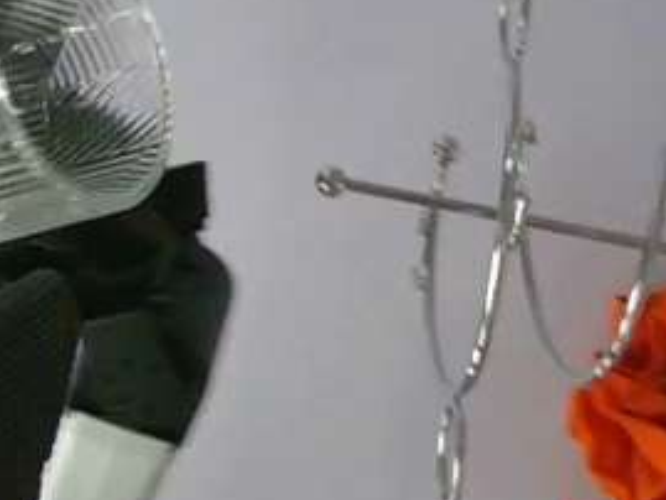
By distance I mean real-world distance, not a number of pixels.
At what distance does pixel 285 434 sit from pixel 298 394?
3.7 centimetres

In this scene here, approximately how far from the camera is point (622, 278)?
0.931 m

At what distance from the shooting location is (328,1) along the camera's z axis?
36.27 inches

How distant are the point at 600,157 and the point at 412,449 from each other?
306 millimetres

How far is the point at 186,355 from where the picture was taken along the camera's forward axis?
0.485m

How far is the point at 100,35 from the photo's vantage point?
20.8cm

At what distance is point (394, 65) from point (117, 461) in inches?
20.05

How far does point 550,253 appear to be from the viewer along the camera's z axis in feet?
3.063

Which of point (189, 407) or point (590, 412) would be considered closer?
point (189, 407)

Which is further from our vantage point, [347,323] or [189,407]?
[347,323]

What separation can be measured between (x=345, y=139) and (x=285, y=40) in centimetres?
10.1

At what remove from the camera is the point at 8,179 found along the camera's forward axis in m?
0.215

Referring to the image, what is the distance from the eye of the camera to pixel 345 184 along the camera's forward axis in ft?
1.545

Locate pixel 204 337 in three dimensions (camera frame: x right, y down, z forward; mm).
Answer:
(-57, 38, 487)

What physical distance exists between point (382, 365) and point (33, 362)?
0.831m

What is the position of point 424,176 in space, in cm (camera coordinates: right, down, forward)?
(8.0, -6.5, 93.4)

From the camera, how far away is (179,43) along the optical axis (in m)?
0.936

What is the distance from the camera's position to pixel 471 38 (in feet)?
3.007

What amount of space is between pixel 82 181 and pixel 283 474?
78.6 centimetres

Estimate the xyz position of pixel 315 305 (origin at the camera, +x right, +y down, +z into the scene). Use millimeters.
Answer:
(-14, 47, 954)
